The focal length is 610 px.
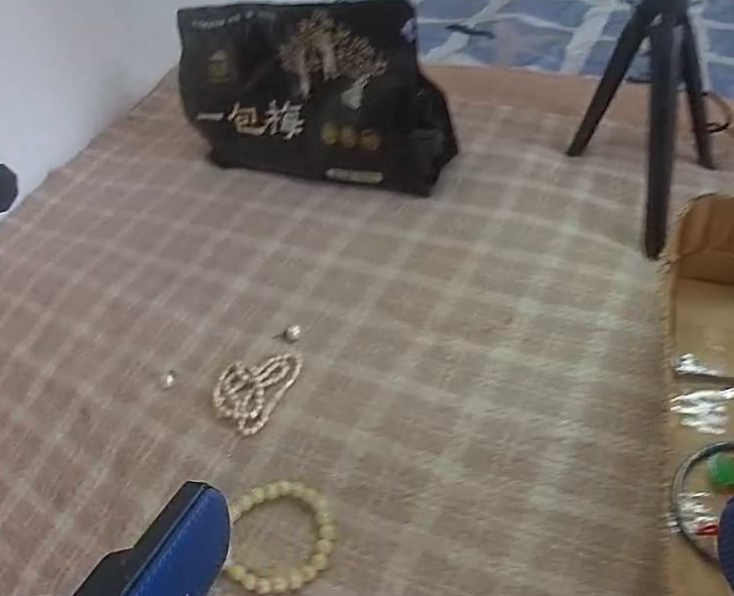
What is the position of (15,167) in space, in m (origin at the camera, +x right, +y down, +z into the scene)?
(-0.386, -0.139, 0.571)

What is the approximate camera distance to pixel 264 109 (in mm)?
486

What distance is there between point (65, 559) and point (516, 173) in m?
0.411

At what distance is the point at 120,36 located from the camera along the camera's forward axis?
0.641 m

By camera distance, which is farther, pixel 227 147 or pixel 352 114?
pixel 227 147

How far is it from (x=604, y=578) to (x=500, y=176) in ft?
1.040

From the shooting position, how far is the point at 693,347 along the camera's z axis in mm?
299

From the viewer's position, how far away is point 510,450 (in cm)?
28.7

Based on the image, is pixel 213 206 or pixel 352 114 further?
pixel 213 206

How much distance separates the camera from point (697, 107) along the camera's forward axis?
392mm

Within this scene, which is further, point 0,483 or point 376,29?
point 376,29

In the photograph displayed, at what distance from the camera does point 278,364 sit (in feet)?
1.173

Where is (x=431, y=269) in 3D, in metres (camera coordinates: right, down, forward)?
(0.042, -0.019, 0.394)

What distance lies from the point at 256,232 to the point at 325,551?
25.9cm

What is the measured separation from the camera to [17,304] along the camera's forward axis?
0.452m

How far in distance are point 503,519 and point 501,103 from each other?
0.407 metres

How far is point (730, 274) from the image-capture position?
1.064ft

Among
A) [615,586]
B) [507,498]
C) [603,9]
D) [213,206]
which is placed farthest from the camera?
[603,9]

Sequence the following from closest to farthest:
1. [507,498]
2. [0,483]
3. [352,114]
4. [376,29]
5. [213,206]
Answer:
1. [507,498]
2. [0,483]
3. [376,29]
4. [352,114]
5. [213,206]

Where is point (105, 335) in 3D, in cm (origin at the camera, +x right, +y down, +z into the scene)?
(-18.7, 2.5, 40.5)

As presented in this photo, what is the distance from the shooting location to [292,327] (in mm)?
371

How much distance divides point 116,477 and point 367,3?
0.337m

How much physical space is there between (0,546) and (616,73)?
0.515m
